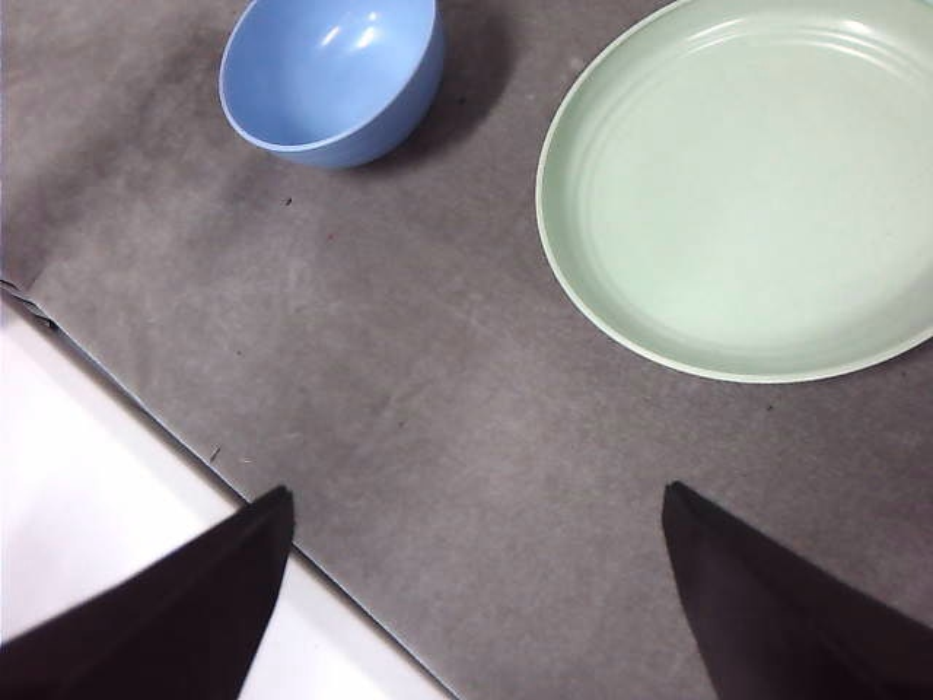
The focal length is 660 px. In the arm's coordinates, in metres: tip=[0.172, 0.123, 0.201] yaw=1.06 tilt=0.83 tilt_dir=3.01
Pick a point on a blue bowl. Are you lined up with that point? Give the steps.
Blue bowl: pixel (328, 80)
Where the gripper would land if it went straight down: (637, 569)
Gap right in the picture ~ -0.163 m
Gap up in the picture ~ 0.294 m
Picture right, in the arm's axes = (cos(yaw), sin(yaw)) = (cos(1.06), sin(1.06)) = (0.489, 0.872)
Picture up, in the arm's axes = (-sin(yaw), cos(yaw)) = (-0.872, 0.489)
Move = gap right * picture right + gap up * picture up = -0.163 * (0.489, 0.872) + 0.294 * (-0.872, 0.489) = (-0.336, 0.002) m
Goal = tip + move = (0.172, 0.123) + (-0.336, 0.002) = (-0.164, 0.125) m
Length of the move = sqrt((-0.336)**2 + 0.002**2) = 0.336 m
Lined up (within 0.02 m)? 0.336 >= 0.02, so no
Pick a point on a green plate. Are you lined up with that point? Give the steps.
Green plate: pixel (736, 166)
Where the gripper would land if it went straight down: (637, 569)
Gap right in the picture ~ 0.064 m
Gap up in the picture ~ 0.180 m
Picture right, in the arm's axes = (cos(yaw), sin(yaw)) = (cos(1.06), sin(1.06)) = (0.489, 0.872)
Picture up, in the arm's axes = (-sin(yaw), cos(yaw)) = (-0.872, 0.489)
Move = gap right * picture right + gap up * picture up = 0.064 * (0.489, 0.872) + 0.180 * (-0.872, 0.489) = (-0.126, 0.144) m
Goal = tip + move = (0.172, 0.123) + (-0.126, 0.144) = (0.046, 0.267) m
Length of the move = sqrt((-0.126)**2 + 0.144**2) = 0.191 m
Lined up (within 0.02 m)? 0.191 >= 0.02, so no
